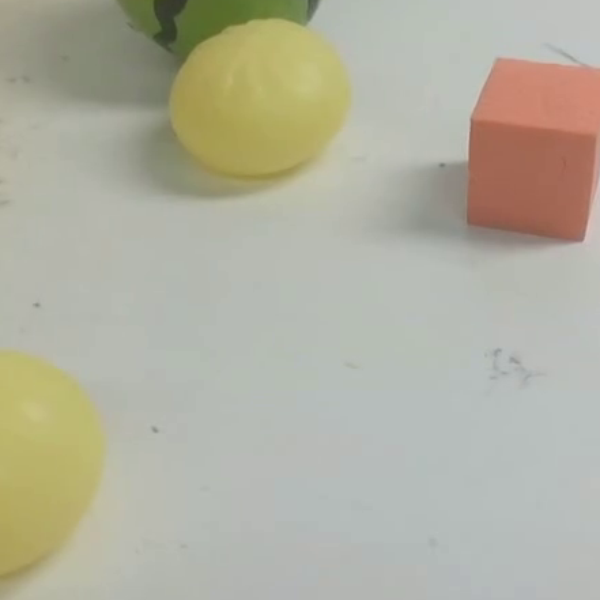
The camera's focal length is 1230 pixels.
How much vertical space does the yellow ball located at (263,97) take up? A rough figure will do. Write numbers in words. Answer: Four centimetres.
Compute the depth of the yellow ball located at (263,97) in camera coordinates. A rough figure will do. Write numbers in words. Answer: Thirty-five centimetres.
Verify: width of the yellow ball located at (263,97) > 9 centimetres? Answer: No.
